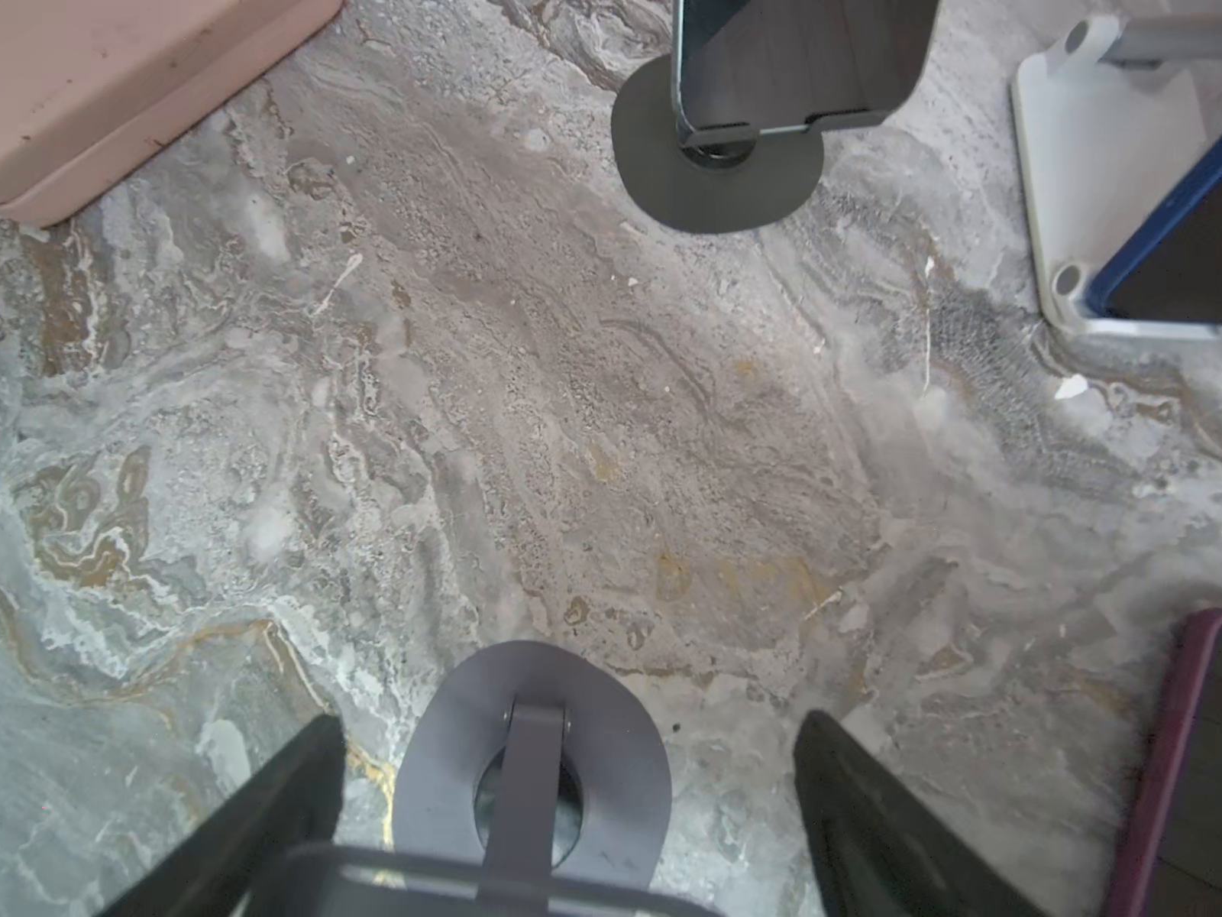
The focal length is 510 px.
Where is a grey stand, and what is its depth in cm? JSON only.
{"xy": [728, 186], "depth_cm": 20.0}
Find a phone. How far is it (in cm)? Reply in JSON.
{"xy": [780, 65], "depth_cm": 14.2}
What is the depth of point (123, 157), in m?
0.21
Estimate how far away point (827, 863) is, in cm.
8.4
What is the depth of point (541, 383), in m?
0.19
